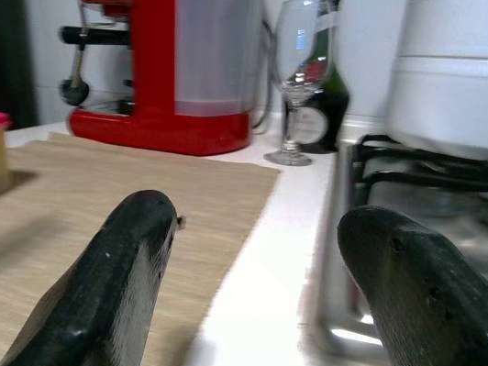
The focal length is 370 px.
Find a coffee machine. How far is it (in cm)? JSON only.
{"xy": [192, 37], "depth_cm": 46.4}
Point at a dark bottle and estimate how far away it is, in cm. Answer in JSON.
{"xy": [318, 119], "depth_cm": 52.4}
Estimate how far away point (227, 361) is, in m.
0.160
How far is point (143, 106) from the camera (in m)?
0.508
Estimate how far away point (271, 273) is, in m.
0.232
